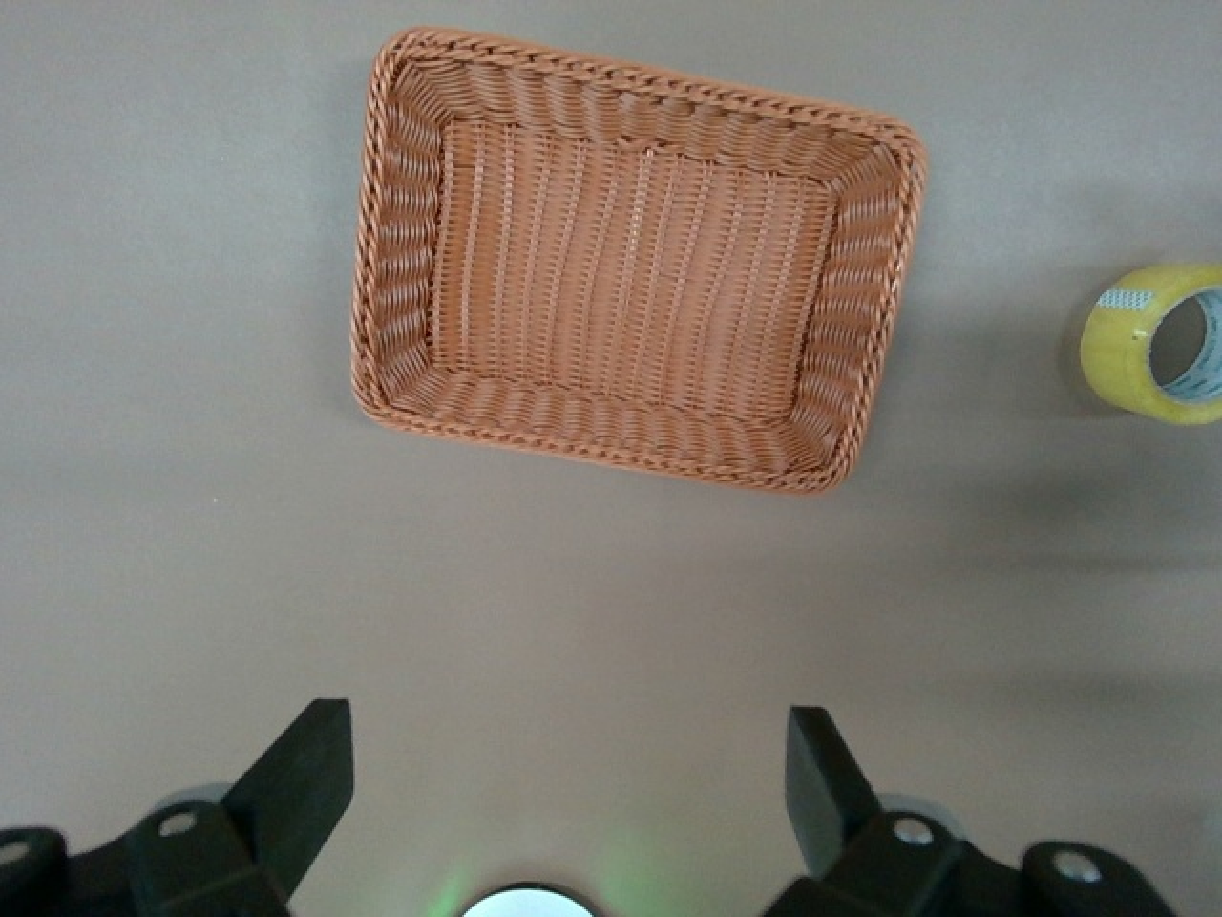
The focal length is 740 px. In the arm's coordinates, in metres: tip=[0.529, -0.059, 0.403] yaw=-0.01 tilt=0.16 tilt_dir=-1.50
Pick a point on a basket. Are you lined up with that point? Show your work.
Basket: at (631, 258)
Where the gripper would land: (594, 429)
Error right in the image ≈ 0.029 m
Error up in the image ≈ 0.116 m
Image right, in the arm's axes = (cos(yaw), sin(yaw)) = (cos(-0.01), sin(-0.01)) = (1.000, -0.010)
Image up, in the arm's axes = (-sin(yaw), cos(yaw)) = (0.010, 1.000)
Move = error right * image right + error up * image up = 0.029 * (1.000, -0.010) + 0.116 * (0.010, 1.000) = (0.030, 0.116) m
Goal = tip + move = (0.529, -0.059) + (0.030, 0.116) = (0.559, 0.057) m
Distance to move = sqrt(0.030^2 + 0.116^2) = 0.120 m
Lined up (within 0.02 m)? 0.120 >= 0.02, so no
